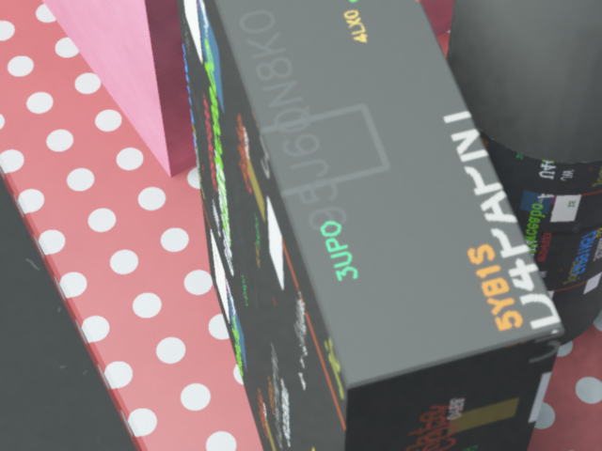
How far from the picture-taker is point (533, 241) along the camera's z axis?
1.921 feet

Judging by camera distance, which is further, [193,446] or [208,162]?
[193,446]

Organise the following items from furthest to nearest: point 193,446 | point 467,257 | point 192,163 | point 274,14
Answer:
point 192,163, point 193,446, point 274,14, point 467,257

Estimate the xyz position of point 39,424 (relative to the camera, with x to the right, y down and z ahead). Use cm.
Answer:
(-24.0, 18.2, 135.0)

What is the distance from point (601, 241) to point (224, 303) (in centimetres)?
16.8

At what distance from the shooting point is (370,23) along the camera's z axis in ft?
1.353

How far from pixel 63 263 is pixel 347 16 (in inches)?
12.53

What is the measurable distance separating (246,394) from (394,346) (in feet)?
0.993

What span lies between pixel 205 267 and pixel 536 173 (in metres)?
0.202

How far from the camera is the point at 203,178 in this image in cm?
59.8

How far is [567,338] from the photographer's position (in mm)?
667

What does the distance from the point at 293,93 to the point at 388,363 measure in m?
0.085

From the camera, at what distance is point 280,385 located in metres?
0.504

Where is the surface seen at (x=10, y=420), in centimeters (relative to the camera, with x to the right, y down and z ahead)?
(-26.6, 17.9, 135.2)

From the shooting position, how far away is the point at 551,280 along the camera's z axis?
0.612 meters

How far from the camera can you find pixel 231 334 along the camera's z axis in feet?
2.145

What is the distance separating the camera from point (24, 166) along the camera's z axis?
0.725 m

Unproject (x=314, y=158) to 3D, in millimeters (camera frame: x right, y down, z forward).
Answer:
(4, -18, 389)

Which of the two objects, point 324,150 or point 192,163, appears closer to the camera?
point 324,150

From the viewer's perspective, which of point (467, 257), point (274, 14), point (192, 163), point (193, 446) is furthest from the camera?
point (192, 163)

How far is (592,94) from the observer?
502 mm

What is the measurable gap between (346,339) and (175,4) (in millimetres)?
295
